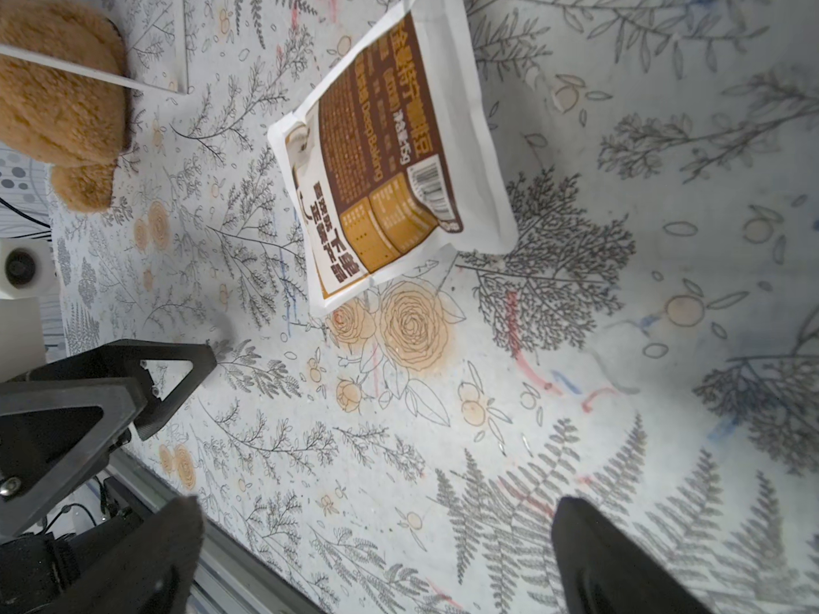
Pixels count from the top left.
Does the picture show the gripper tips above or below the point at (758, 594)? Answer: Above
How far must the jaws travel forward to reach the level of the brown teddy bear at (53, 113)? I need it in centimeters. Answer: Around 24.7 centimeters
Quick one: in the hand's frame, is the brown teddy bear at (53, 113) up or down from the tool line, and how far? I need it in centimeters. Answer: 7.4 centimeters up
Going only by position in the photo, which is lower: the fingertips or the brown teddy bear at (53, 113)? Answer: The fingertips
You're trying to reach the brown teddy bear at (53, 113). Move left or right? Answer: Left
